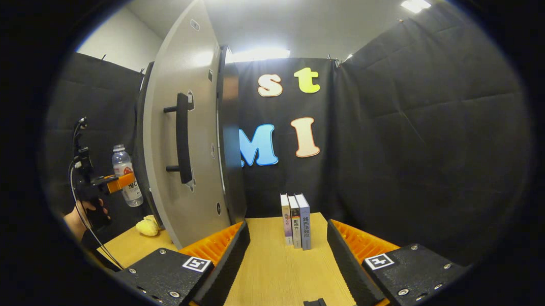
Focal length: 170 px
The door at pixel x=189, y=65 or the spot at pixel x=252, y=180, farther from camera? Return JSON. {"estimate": "spot at pixel x=252, y=180"}
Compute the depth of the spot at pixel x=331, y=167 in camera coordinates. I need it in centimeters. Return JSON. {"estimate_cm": 102.9}
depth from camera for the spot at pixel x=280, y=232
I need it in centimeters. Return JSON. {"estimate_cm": 70.7}
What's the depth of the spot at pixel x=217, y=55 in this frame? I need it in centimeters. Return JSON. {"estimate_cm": 46.0}
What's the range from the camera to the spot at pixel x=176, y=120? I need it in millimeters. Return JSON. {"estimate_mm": 204}
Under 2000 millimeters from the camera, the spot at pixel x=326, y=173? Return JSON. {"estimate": true}
